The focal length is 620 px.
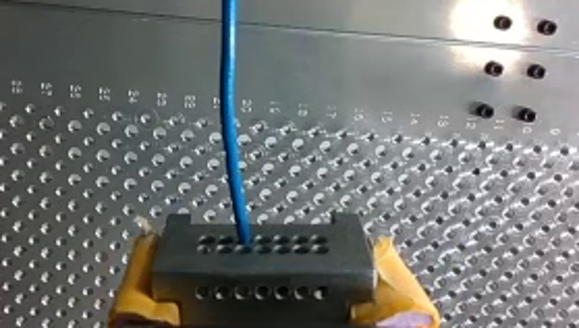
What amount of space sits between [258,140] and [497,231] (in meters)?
0.19

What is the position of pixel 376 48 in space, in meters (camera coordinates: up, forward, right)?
(0.079, 0.433, 0.059)

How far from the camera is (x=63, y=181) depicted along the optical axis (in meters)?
0.45

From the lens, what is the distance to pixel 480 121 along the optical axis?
453 mm

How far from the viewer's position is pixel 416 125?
17.75 inches

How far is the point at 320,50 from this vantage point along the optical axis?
0.43m

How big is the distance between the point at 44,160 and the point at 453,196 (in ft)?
0.98

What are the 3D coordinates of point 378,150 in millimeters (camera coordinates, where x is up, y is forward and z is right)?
(10, 456, 64)

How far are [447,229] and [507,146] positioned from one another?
7.4 centimetres

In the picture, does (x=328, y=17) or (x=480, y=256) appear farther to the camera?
(x=480, y=256)

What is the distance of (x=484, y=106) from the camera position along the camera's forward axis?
1.464 feet

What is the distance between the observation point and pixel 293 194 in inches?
18.21

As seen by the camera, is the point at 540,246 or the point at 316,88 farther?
the point at 540,246

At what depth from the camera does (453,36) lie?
434 millimetres

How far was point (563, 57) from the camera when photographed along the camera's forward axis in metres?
0.44

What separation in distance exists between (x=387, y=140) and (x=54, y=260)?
26.4 cm

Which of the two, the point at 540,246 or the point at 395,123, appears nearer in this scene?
the point at 395,123
